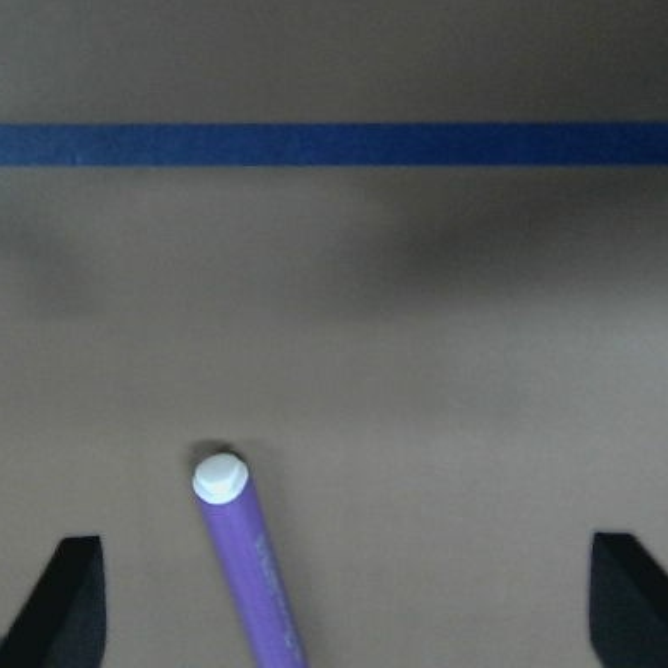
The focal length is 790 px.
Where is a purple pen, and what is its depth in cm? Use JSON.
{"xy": [228, 506], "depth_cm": 21.1}
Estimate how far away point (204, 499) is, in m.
0.211
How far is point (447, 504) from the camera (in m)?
0.225
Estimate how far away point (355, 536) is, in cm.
23.2
